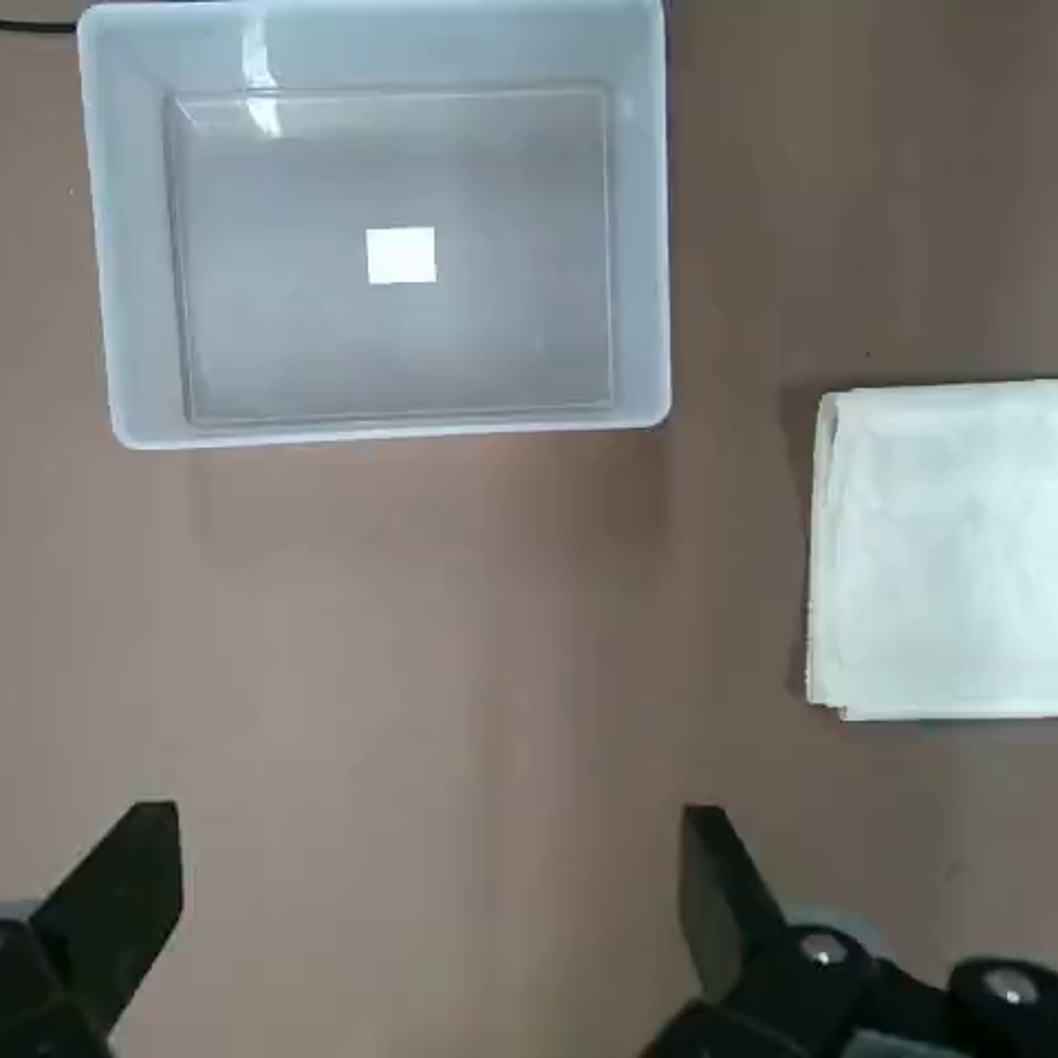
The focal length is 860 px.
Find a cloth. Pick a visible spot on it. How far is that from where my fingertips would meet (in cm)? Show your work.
Where the fingertips would meet: at (436, 818), depth ≈ 15.6 cm
Cloth: at (999, 523), depth ≈ 59.7 cm
Ahead = object depth - fingertip depth = 59.7 - 15.6 = 44.1 cm
Right of the fingertips ≈ 37.2 cm
Down from the fingertips ≈ -6.3 cm
Total distance = √(ahead² + right² + down²) = √(44.1² + 37.2² + (-6.3)²) = 58.0 cm
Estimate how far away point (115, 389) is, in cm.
49.9
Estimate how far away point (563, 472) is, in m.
0.600
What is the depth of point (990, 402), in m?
0.586
